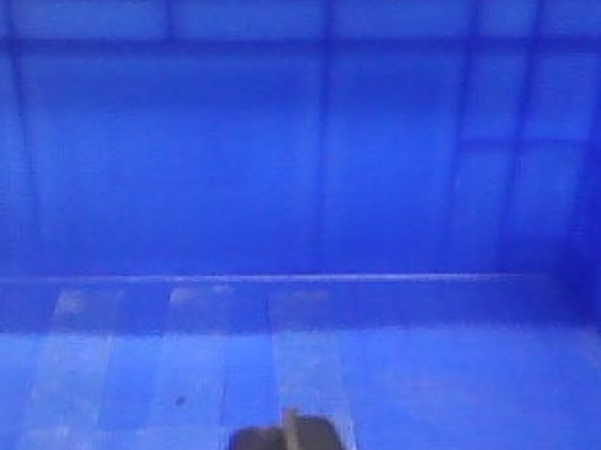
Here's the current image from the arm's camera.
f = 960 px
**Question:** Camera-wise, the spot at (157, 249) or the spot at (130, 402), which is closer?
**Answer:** spot at (130, 402)

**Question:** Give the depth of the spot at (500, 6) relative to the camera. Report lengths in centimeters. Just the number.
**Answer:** 41.1

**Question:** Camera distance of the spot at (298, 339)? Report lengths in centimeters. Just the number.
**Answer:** 43.4

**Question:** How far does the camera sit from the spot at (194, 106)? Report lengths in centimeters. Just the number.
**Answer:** 42.6

